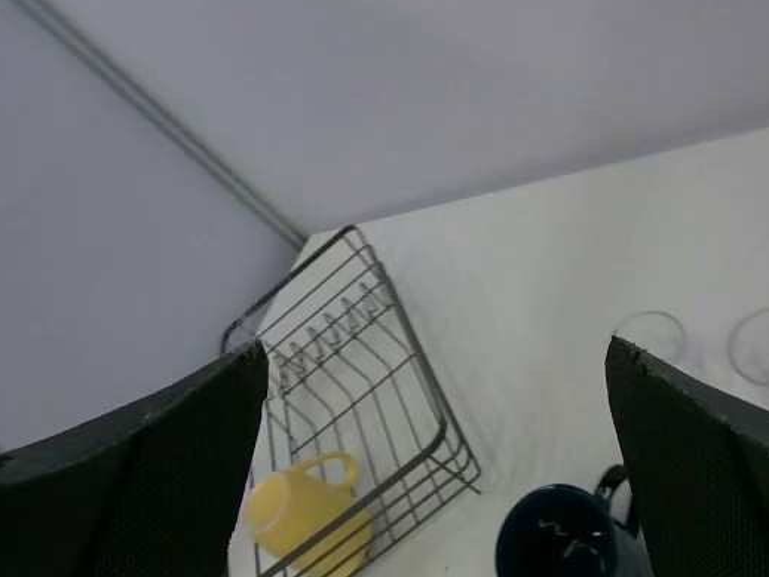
If you rotated the image a full 360 degrees, which side of the pale cream-yellow mug located at (291, 506) would the dark blue handled mug located at (572, 565) be on, right or left? Answer: Right.
Suppose the pale cream-yellow mug located at (291, 506) was accidentally set down in the dark blue handled mug located at (572, 565)'s spot. To return it, should it go left or right in this view? Answer: Left.
